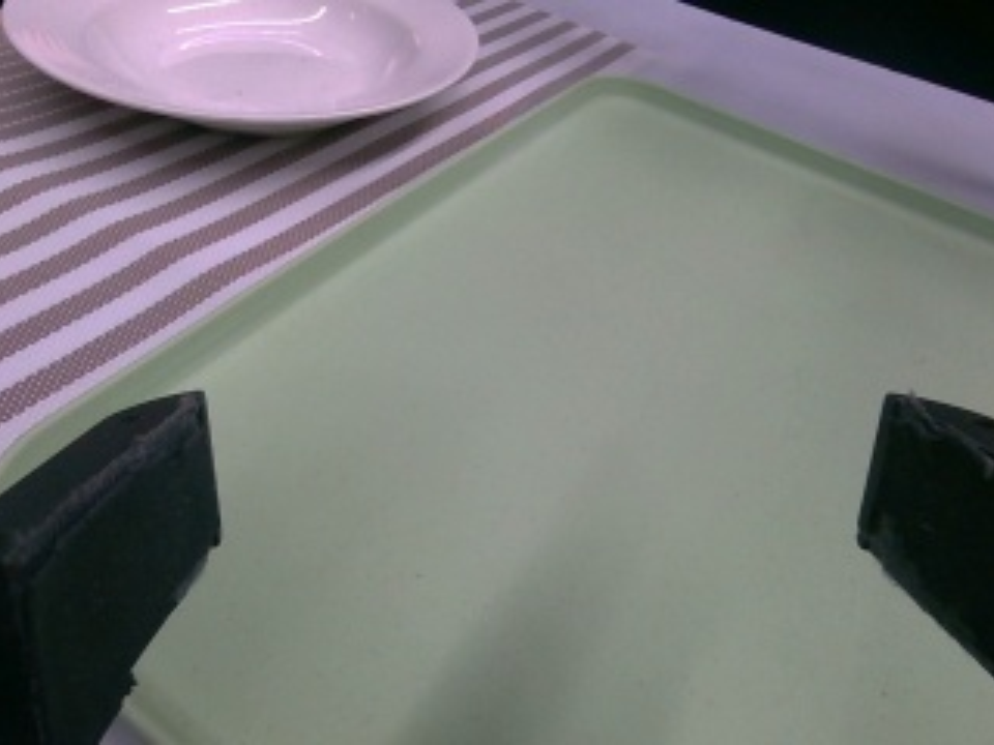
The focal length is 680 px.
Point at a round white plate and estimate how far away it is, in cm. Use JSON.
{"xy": [253, 66], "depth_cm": 34.4}
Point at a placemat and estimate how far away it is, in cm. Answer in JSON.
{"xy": [51, 221], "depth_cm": 25.0}
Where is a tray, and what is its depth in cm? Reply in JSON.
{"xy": [545, 392], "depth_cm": 22.3}
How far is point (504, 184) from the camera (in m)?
0.305
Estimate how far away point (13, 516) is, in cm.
5.8
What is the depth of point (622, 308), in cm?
25.9
